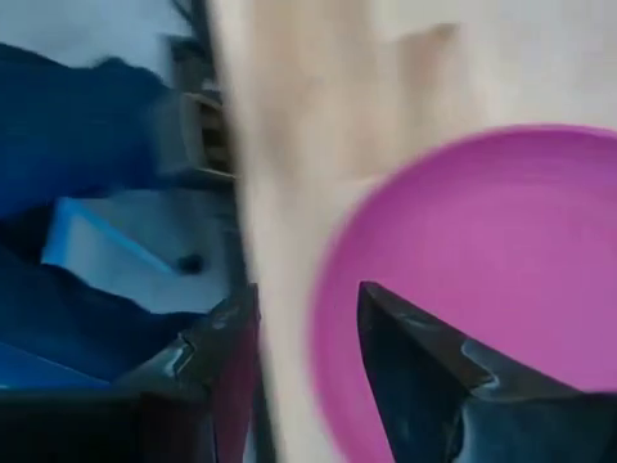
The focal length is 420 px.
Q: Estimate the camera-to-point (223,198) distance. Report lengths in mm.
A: 257mm
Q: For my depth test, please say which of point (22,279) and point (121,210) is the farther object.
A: point (121,210)
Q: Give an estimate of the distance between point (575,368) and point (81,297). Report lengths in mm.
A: 594mm
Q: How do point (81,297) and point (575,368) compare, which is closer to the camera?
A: point (575,368)
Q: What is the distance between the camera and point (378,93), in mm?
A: 236mm
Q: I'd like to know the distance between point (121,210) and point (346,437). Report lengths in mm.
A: 984mm
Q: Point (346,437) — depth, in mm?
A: 203mm
